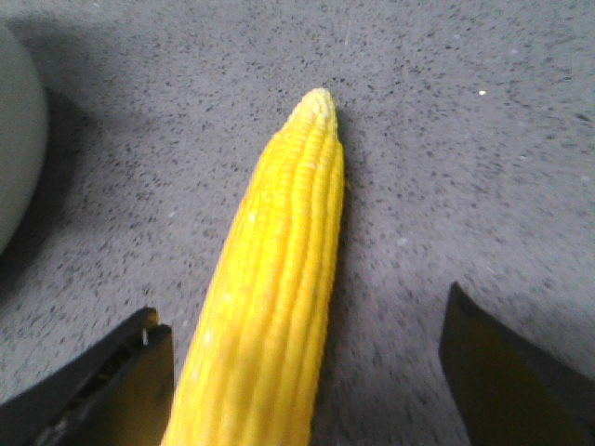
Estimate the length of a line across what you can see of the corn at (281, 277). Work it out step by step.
Physical size ≈ 4.7 cm
Edge pixels: (219, 260), (331, 291)
Apparent size = √((331 - 219)² + (291 - 260)²) = 116 px
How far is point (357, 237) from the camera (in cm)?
22.0
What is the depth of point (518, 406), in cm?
8.0
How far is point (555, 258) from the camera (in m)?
0.199
